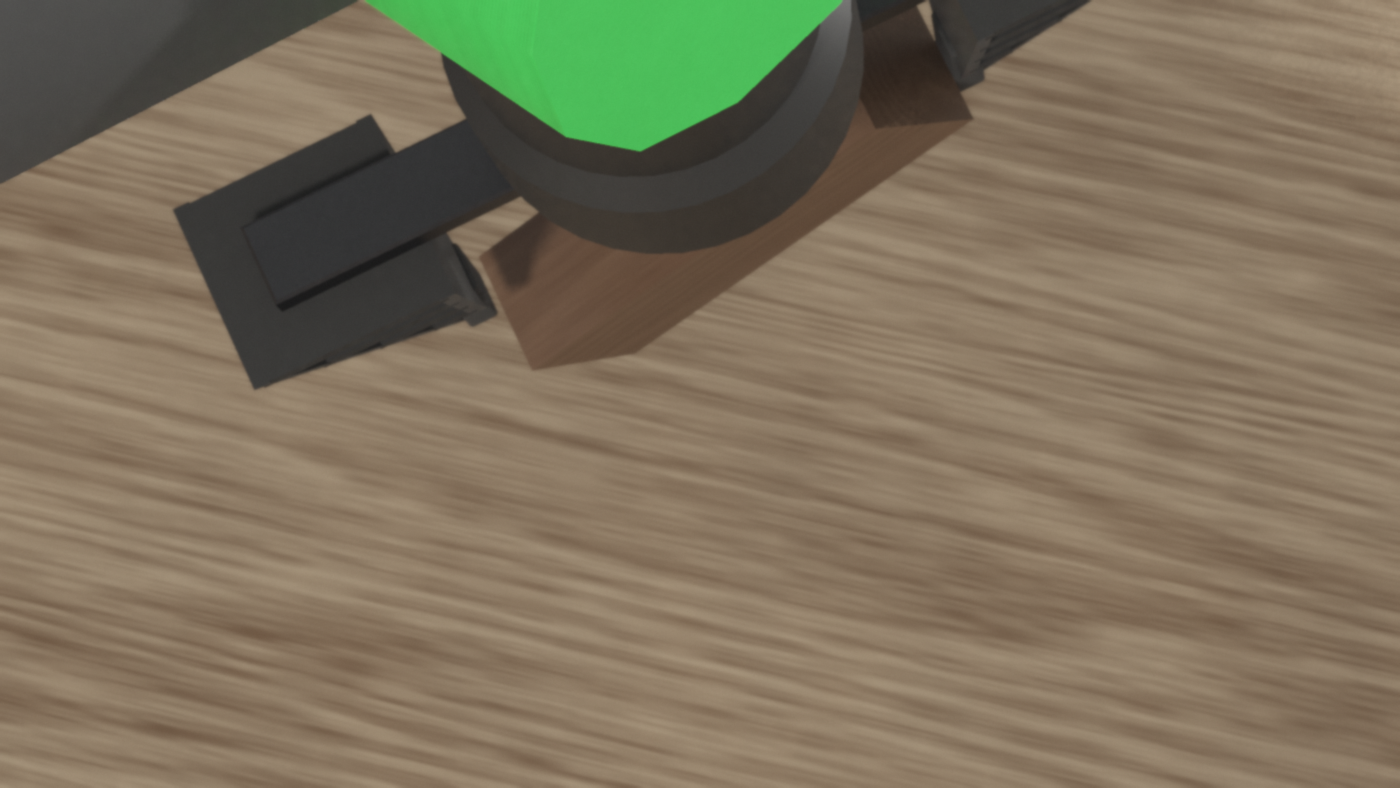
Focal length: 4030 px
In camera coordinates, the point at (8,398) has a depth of 94 cm.
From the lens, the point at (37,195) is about 97 cm away.
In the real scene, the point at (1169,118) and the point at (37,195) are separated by 27 cm, point to point.
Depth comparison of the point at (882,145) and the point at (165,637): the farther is the point at (165,637).
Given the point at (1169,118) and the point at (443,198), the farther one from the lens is the point at (1169,118).
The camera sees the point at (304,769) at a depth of 88 cm.
